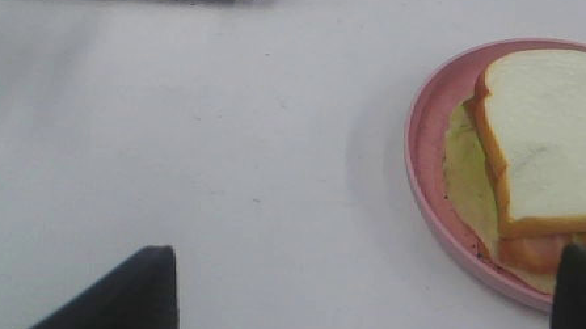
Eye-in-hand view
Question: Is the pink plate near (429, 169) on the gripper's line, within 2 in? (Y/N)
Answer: N

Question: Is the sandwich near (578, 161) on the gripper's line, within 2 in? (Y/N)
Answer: N

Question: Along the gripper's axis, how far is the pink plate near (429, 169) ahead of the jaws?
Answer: 28.2 cm

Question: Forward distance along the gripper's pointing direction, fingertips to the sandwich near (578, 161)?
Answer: 24.3 cm

